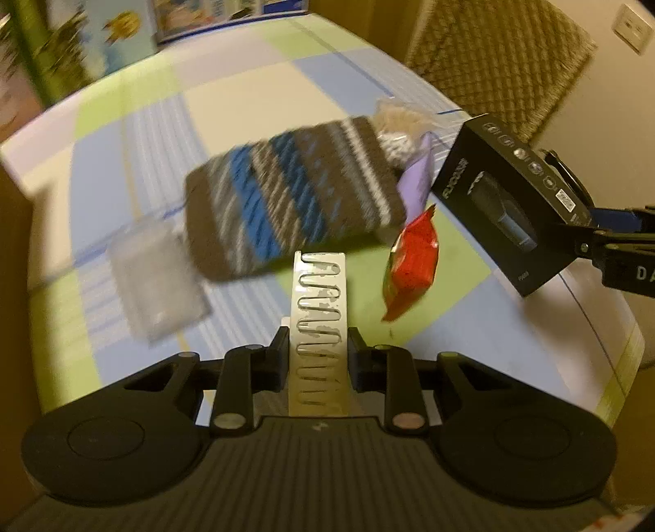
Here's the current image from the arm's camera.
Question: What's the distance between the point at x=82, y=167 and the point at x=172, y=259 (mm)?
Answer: About 170 mm apart.

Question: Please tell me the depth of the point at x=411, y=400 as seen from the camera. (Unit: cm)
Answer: It's 6.8 cm away.

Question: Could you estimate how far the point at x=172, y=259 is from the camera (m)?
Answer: It's about 0.202 m away.

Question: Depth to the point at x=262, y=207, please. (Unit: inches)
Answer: Approximately 7.1 in.

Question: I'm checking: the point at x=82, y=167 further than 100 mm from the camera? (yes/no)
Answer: yes

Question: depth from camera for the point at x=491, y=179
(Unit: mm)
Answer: It's 191 mm away.

